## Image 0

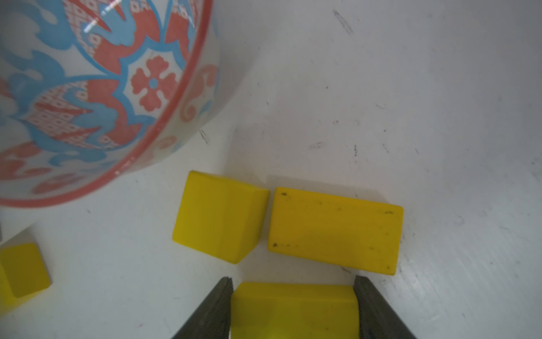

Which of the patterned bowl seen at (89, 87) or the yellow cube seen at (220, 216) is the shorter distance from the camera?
The yellow cube
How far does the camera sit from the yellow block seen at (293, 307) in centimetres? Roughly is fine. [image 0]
Roughly 8 cm
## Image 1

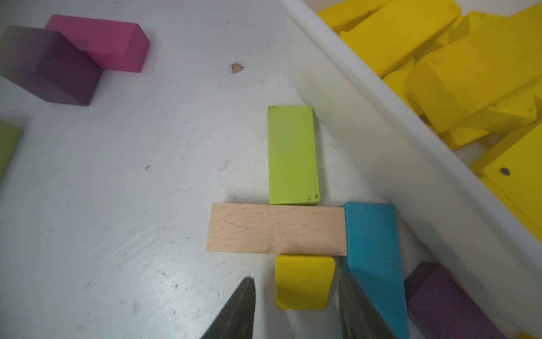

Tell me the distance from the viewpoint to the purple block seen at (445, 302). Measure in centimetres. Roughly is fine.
Roughly 9 cm
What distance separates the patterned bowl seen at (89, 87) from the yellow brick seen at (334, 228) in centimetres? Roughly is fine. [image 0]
Roughly 15 cm
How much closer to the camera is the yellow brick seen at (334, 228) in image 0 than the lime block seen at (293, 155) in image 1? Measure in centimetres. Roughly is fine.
3 cm
